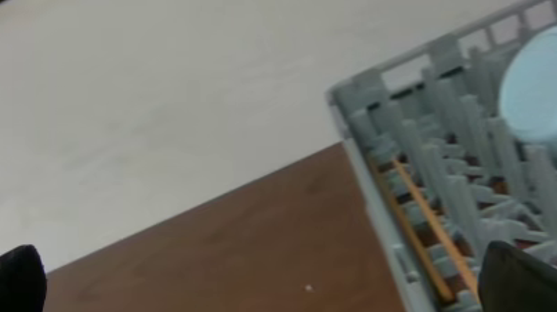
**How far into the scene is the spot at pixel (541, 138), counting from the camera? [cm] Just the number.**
34.7

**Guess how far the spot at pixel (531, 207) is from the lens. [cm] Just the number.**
36.8

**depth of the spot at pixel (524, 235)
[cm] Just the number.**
34.5

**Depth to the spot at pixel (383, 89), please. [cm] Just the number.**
54.6

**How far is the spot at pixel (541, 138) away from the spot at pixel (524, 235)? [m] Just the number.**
0.073

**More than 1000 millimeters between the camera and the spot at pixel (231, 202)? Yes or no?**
no

